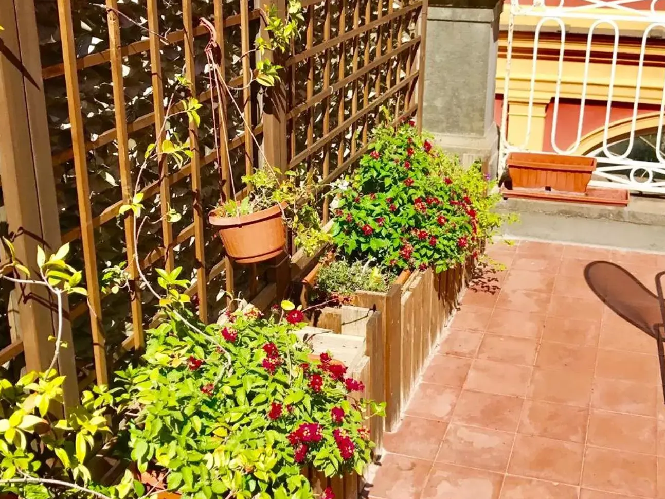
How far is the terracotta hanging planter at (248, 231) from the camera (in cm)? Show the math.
Edge pixels: (209, 221), (284, 221)
Real size ≈ 23.6 cm
Size in the image = 284 - 209 = 75 px
Focal length ≈ 850 px
Distance = focal length * real size / size in the image = 850 * 23.6 / 75 = 267.5 cm
